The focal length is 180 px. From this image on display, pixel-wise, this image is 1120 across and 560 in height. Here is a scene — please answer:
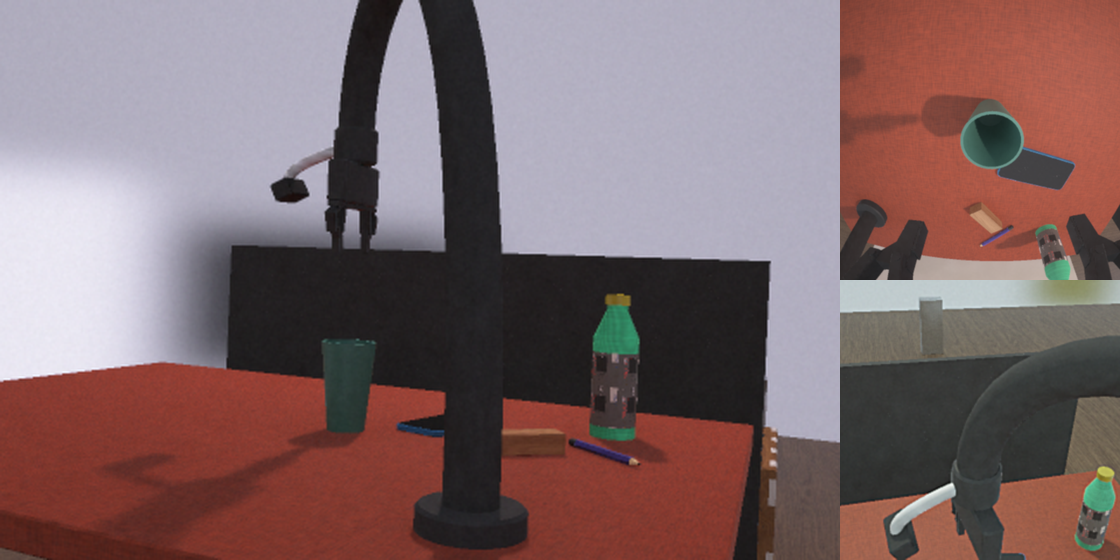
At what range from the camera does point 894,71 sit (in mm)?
268

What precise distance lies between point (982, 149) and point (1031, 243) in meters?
0.377

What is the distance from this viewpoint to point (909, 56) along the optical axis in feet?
0.849

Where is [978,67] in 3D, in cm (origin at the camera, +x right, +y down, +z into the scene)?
(-0.4, -11.0, 26.5)

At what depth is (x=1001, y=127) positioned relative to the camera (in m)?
0.276

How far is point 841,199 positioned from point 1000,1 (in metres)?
0.595

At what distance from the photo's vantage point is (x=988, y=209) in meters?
0.382

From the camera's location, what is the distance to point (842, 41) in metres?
0.241

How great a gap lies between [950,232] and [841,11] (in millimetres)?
550

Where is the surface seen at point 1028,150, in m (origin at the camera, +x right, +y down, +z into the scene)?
(0.084, 0.019, 0.312)

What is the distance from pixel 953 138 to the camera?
0.315 metres

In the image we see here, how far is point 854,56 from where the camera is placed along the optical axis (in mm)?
255

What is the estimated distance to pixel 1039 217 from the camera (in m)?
0.395

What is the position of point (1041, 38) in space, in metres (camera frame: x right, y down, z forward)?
(0.090, -0.158, 0.241)

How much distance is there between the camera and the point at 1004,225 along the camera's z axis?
16.03 inches

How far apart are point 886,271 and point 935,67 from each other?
731 millimetres
